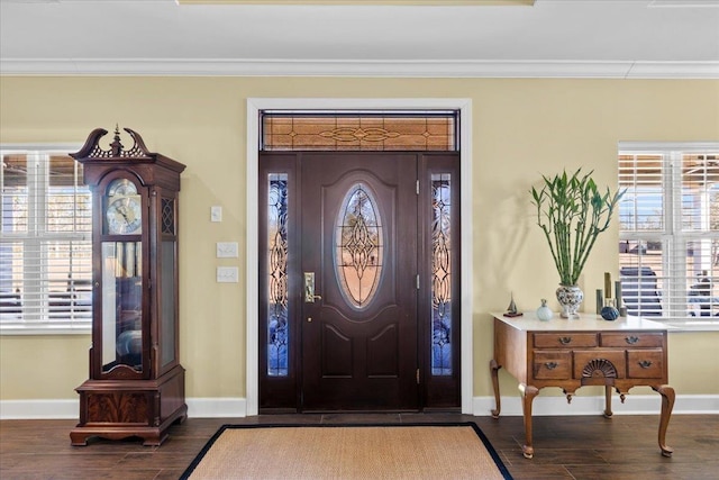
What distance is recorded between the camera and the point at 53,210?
393 centimetres

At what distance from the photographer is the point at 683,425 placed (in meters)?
3.66

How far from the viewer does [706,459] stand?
10.2 feet

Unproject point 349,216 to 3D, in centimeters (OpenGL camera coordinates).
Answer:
(-8, 19, -397)

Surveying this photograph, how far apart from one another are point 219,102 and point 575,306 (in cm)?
306

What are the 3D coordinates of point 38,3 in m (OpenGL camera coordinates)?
(-1.88, 1.38, -2.94)

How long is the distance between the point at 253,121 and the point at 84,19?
1.26 m

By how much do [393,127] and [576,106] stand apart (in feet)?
4.76

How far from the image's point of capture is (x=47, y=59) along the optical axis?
12.4 feet

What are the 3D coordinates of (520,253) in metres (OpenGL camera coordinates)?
(1.26, -0.11, -3.92)

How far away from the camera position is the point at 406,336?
12.9 feet

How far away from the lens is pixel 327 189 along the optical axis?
13.0 ft

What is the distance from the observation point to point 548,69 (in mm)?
3893

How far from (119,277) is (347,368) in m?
1.80

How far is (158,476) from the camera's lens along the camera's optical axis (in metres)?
2.90

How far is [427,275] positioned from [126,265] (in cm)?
220

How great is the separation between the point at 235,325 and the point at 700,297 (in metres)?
3.73

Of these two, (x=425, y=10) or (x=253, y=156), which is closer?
(x=425, y=10)

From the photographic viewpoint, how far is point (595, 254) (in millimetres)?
3926

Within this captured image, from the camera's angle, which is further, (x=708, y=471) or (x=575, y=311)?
(x=575, y=311)

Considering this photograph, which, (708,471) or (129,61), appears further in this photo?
(129,61)
